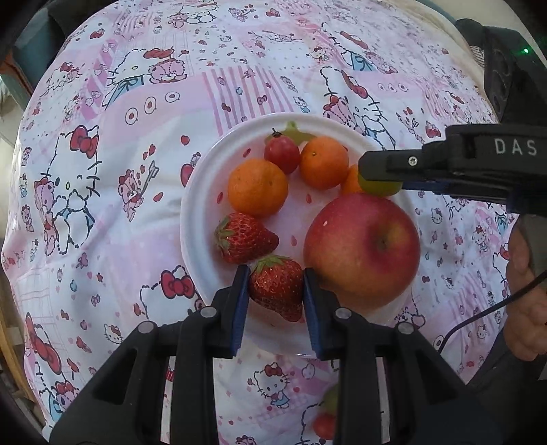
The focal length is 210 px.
Q: Quick one: the small red fruit @ (x=282, y=153) or the big red apple @ (x=362, y=245), which is farther out from the camera?
A: the small red fruit
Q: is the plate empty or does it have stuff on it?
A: the plate has a bunch of fruit on it.
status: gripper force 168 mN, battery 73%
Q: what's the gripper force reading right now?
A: 168 mN
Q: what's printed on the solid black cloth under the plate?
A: it's not black, it's pale pink with hello kitty prints
Q: How far away from the viewer does the surface at (x=408, y=252) sit (centimeters)?
A: 10.6 cm
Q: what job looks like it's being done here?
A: moving fruit on or off a plate
